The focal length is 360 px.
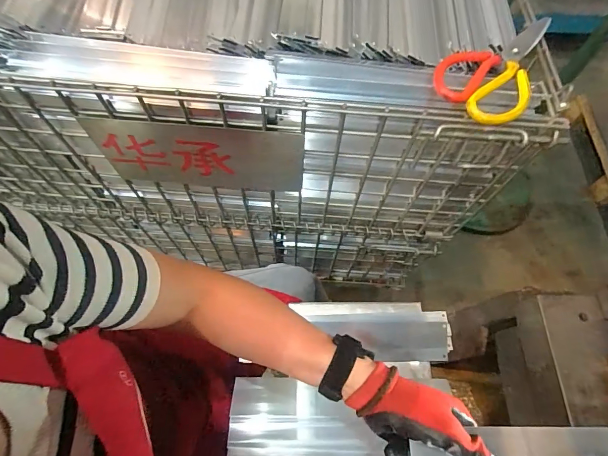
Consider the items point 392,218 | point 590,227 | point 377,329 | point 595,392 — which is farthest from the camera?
point 590,227

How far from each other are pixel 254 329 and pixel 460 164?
1.184 feet

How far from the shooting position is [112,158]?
0.551m

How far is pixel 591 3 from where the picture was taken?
1458 millimetres

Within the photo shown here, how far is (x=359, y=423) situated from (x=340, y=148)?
38.9 centimetres

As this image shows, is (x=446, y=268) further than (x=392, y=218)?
Yes

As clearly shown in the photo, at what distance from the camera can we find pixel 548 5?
1.548 metres

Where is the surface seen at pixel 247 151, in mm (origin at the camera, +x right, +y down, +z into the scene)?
(-81, -111, 521)

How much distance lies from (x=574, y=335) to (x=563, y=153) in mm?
1160

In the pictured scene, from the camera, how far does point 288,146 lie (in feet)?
1.657

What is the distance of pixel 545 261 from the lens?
1213 millimetres

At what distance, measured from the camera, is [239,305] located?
1.183ft

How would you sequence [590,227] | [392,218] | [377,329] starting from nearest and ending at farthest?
[377,329] → [392,218] → [590,227]

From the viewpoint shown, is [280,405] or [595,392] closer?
[595,392]

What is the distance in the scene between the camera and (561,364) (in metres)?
0.435

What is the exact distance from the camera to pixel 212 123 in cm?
48.0

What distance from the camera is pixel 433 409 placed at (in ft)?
1.074

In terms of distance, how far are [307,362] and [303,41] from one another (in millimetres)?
410

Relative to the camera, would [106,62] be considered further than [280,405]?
No

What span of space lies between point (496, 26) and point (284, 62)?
22.34 inches

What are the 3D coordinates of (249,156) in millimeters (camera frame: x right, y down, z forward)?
(-80, -106, 531)

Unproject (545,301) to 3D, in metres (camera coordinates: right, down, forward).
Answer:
(0.310, 0.095, 0.465)

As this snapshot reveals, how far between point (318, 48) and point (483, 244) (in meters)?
1.030
